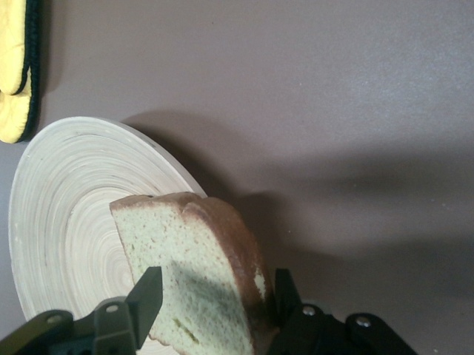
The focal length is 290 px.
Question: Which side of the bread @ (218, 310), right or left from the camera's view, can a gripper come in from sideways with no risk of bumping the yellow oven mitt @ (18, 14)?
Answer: right

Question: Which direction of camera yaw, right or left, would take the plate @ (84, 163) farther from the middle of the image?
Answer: right

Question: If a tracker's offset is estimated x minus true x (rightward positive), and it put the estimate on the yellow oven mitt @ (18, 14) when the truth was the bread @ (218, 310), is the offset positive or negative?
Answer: negative

